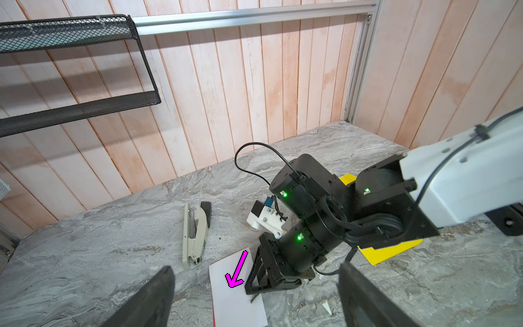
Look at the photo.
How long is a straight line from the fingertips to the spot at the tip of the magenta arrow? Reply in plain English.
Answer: The distance from the fingertips to the spot at the tip of the magenta arrow is 286mm.
